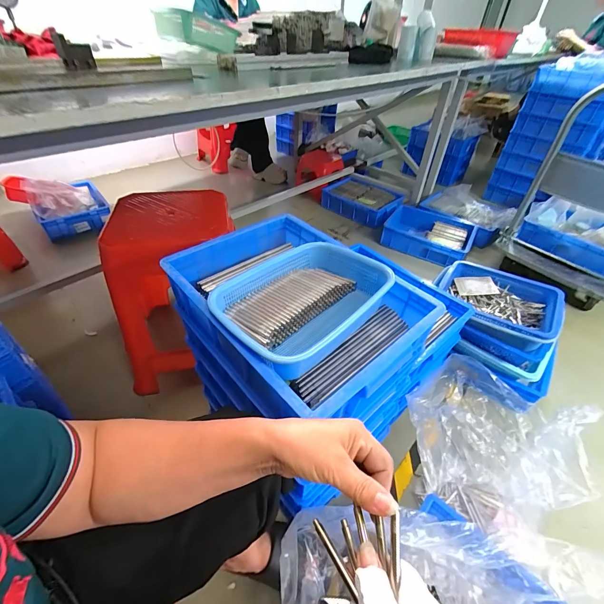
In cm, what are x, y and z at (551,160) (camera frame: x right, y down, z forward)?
(87.5, -49.4, 108.5)

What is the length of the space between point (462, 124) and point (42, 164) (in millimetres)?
2542

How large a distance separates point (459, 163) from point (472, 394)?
1.699 metres

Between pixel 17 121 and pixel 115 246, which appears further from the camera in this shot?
pixel 115 246

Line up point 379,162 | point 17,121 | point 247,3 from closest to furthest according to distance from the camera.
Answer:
point 17,121
point 247,3
point 379,162

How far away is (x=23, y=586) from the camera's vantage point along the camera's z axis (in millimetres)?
192

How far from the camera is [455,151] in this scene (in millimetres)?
2038

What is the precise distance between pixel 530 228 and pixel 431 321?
3.788ft

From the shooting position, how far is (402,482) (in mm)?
777

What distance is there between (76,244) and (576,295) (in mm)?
2185

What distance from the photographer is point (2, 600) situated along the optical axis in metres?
0.179

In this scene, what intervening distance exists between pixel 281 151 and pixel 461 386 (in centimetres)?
226.3

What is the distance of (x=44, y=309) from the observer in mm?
1104

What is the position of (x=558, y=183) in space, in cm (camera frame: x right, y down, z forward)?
(94.2, -43.6, 114.0)

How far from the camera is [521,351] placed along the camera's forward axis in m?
0.831

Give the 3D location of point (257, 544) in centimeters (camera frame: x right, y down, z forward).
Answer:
(-8.2, 44.6, 57.0)

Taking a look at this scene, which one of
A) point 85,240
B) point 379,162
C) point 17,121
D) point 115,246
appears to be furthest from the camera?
point 379,162

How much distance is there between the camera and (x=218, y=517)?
0.335m

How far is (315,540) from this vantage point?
1.966ft

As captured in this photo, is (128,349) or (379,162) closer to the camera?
(128,349)

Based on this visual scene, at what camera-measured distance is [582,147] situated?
5.173ft

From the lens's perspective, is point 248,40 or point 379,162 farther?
point 379,162

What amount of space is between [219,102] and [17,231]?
55.01 inches
